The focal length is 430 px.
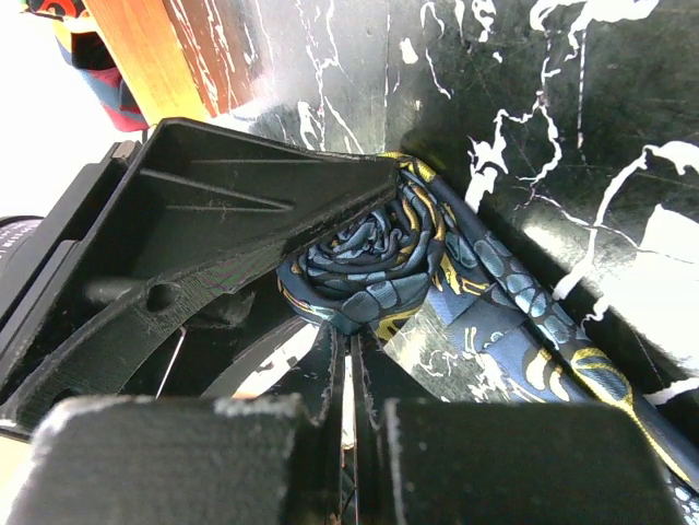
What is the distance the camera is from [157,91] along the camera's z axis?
34.3cm

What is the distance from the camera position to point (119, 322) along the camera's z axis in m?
0.107

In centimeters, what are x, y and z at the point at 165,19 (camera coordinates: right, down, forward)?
(-14.1, -18.5, 31.5)

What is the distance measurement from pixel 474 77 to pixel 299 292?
0.249 feet

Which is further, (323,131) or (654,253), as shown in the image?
(323,131)

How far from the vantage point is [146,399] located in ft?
0.114

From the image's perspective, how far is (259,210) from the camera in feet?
0.442

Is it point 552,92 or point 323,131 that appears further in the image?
point 323,131

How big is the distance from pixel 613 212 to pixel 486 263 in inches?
1.66

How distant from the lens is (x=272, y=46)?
0.188 metres

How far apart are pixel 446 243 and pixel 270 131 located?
160mm

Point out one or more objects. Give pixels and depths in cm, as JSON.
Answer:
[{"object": "small roll", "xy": [366, 263], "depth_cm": 13.2}]

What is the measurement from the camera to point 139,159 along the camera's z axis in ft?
0.438

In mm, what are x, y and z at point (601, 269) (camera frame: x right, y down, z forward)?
(58, 1, 99)

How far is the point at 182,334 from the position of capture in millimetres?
157

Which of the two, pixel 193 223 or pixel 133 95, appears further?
pixel 133 95

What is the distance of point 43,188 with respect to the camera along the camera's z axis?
735 millimetres

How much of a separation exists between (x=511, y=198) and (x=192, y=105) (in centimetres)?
33.9
